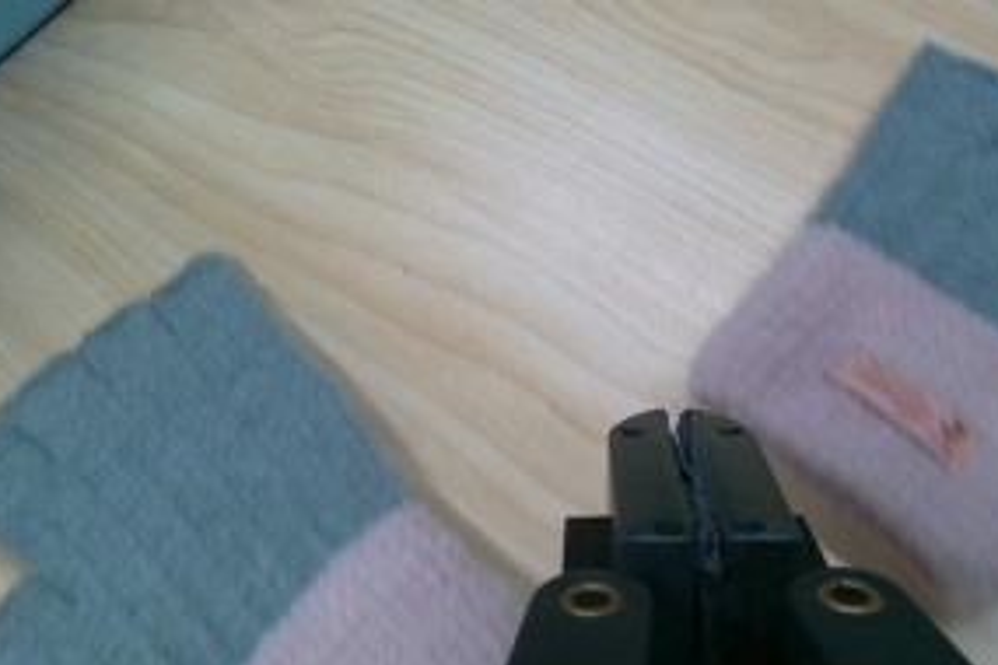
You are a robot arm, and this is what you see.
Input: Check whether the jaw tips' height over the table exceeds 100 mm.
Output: no
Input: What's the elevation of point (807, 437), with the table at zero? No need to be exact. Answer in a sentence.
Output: Its height is 15 mm.
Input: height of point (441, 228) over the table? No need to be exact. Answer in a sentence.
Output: It's 0 mm up.
